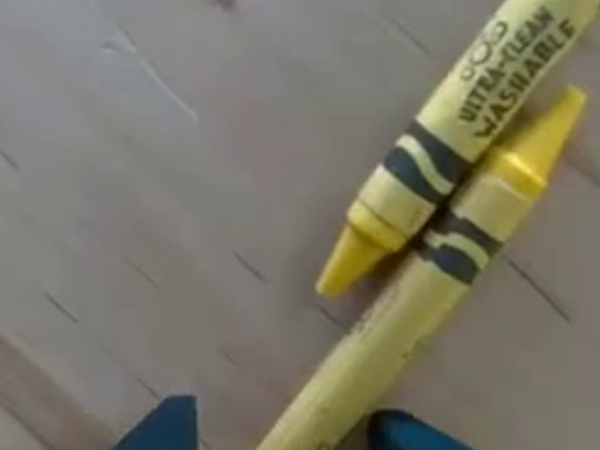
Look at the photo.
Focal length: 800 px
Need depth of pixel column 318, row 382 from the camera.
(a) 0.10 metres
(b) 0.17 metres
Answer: (a)
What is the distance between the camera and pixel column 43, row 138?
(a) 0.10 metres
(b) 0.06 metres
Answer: (a)
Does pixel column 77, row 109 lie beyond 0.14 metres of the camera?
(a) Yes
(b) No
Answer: (b)
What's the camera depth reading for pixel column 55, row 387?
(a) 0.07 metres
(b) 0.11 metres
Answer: (b)
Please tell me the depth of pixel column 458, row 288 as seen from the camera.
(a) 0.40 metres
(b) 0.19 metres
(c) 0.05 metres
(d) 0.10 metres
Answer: (d)
